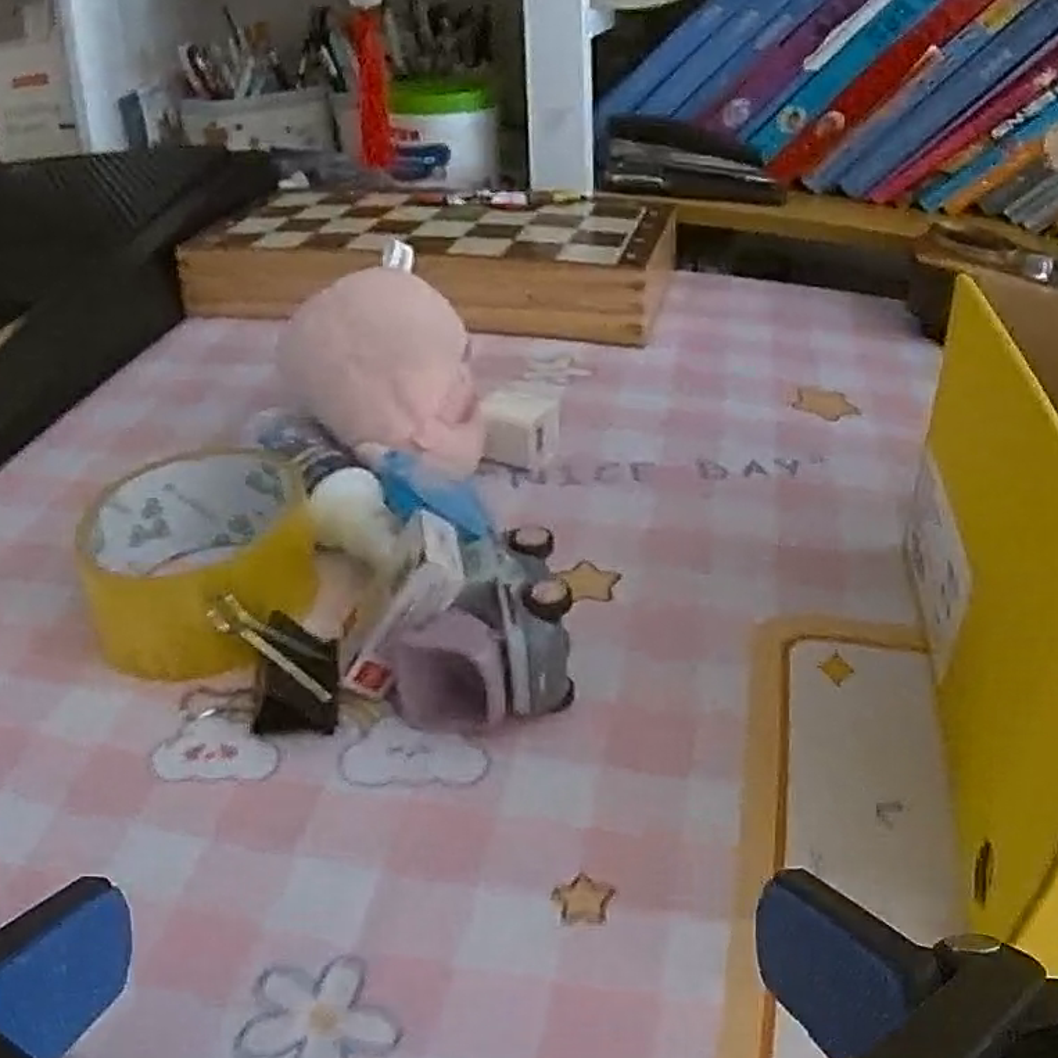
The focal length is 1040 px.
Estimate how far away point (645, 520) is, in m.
0.418
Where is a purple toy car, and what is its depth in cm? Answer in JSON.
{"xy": [498, 644], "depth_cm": 30.9}
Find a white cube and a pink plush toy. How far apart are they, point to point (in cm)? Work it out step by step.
White cube: at (523, 425), depth ≈ 43.8 cm
Pink plush toy: at (384, 373), depth ≈ 40.0 cm
Difference in the image plane ≈ 5.9 cm
Depth difference = 43.8 - 40.0 = 3.8 cm
Distance = √(difference in the image plane² + depth difference²) = √(5.9² + 3.8²) = 7.0 cm
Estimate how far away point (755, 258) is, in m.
0.667
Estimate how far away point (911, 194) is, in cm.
65.1
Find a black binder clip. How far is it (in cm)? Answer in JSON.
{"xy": [290, 674], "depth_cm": 32.8}
